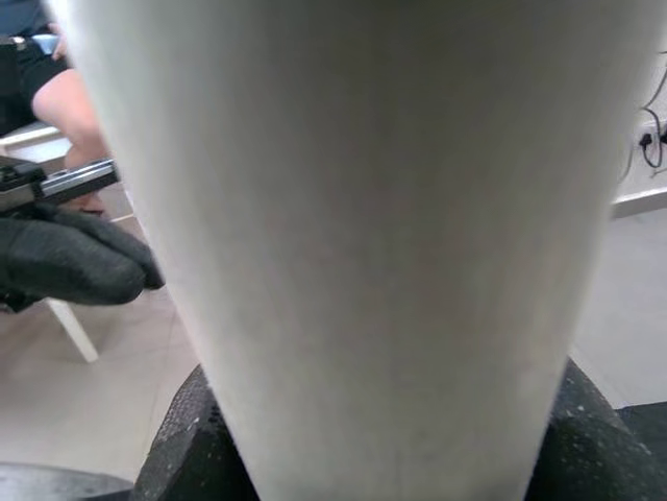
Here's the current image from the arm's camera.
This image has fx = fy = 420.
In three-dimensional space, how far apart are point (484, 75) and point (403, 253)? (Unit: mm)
roughly 20 mm
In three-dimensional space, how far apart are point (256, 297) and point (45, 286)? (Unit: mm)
roughly 158 mm
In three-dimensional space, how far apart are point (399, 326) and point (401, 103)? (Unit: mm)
roughly 26 mm
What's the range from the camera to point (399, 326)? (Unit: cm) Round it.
roughly 5 cm
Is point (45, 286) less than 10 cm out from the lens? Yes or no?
no
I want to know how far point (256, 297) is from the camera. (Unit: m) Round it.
roughly 0.05 m
